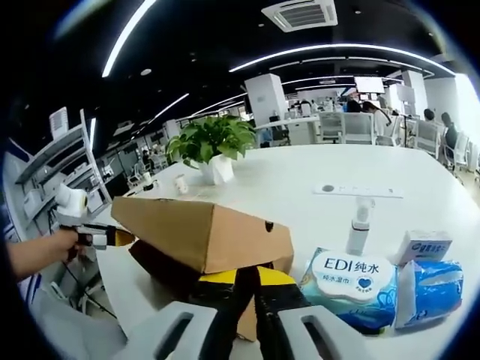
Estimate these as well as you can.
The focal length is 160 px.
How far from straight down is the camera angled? 69°
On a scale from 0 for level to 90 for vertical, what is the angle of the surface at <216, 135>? 88°
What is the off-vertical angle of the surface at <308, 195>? 90°
